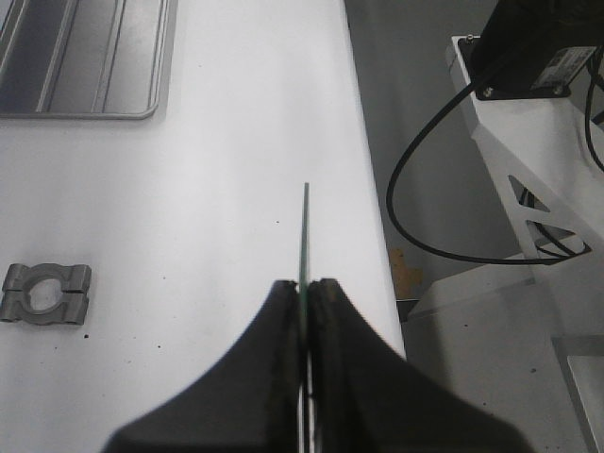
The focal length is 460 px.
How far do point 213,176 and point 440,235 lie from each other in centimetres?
91.4

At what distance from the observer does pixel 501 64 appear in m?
0.403

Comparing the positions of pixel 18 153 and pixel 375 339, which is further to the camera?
pixel 18 153

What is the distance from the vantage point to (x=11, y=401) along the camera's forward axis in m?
0.285

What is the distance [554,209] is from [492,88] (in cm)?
13.0

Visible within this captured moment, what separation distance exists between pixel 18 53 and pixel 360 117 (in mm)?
315

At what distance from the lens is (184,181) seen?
14.69 inches

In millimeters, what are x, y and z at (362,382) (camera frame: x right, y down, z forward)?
(9, 27, 72)

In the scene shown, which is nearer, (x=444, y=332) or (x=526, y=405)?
(x=526, y=405)

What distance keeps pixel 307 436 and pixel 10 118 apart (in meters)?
0.387

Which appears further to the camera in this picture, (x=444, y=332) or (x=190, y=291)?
(x=444, y=332)

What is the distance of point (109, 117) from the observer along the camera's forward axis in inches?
15.46

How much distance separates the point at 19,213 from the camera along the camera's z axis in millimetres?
347

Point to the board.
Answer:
(304, 237)

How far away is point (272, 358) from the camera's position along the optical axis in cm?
8.3

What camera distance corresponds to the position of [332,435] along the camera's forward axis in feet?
0.250

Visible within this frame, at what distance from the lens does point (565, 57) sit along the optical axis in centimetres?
40.3

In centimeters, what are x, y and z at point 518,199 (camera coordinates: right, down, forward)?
(22.9, -0.6, 49.5)
